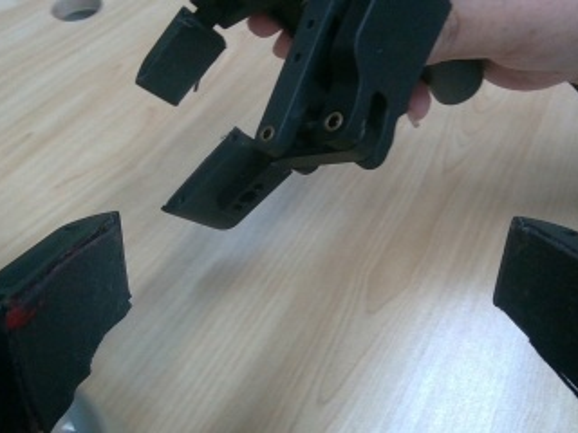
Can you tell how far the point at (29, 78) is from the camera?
I'd say 32.6 cm.
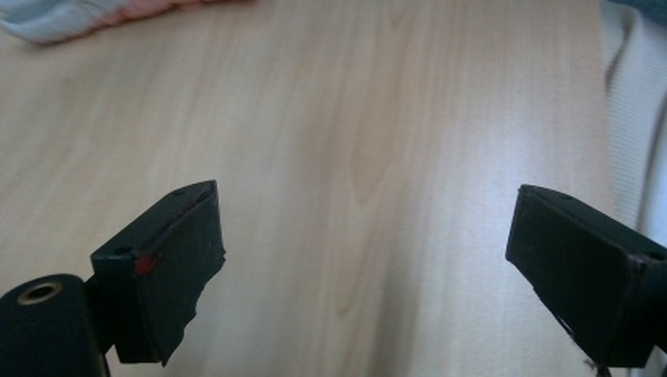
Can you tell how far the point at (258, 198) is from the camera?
I'd say 19.2 cm.
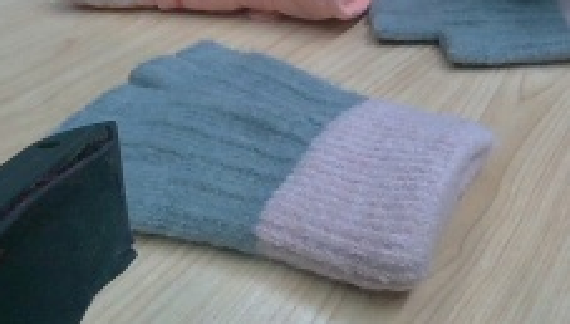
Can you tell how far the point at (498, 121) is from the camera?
I'd say 21.8 cm.
